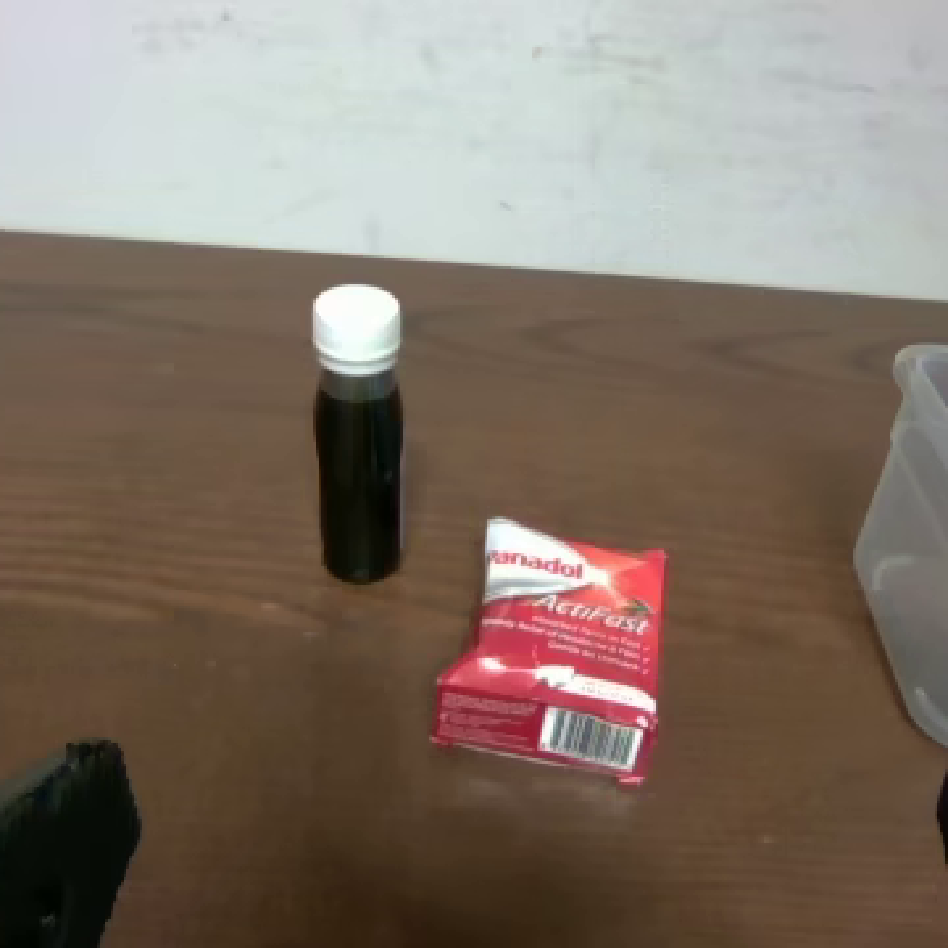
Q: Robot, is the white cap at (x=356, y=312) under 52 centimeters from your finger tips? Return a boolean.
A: True
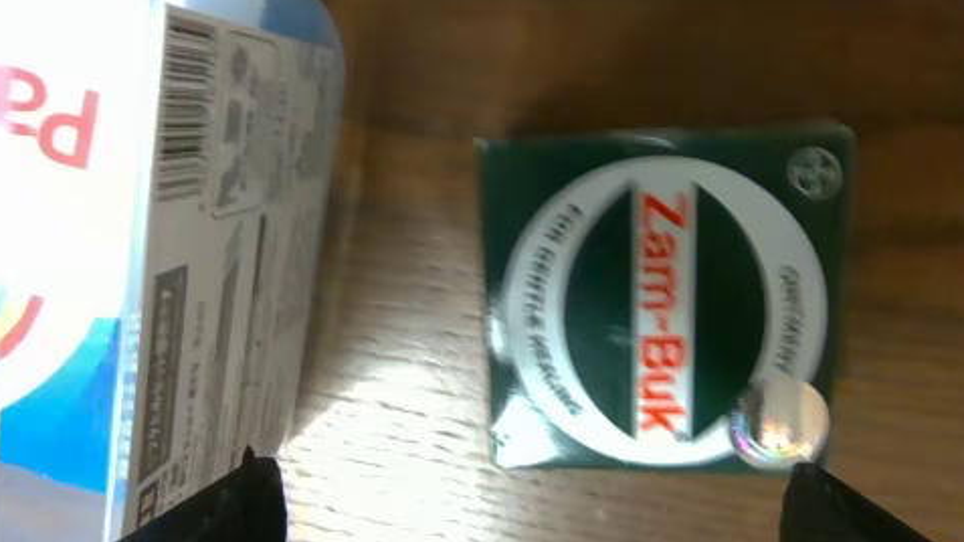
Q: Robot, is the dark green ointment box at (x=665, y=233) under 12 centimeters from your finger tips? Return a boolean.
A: True
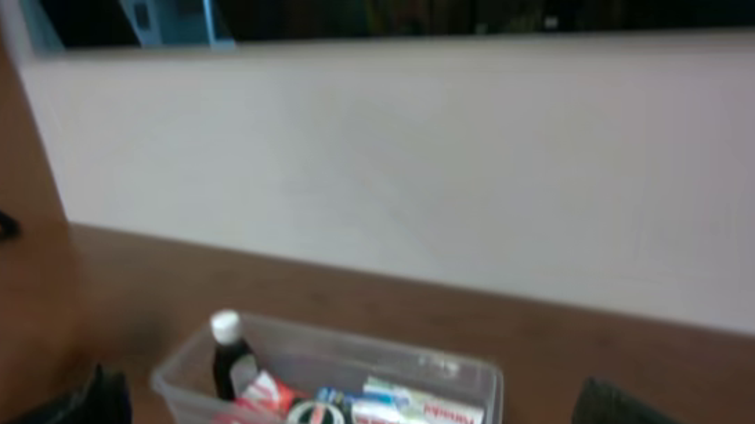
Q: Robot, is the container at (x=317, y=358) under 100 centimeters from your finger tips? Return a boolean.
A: True
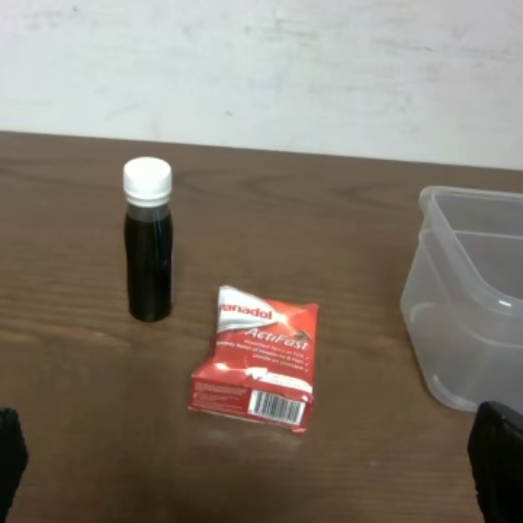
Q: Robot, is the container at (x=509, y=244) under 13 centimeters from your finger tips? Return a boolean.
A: False
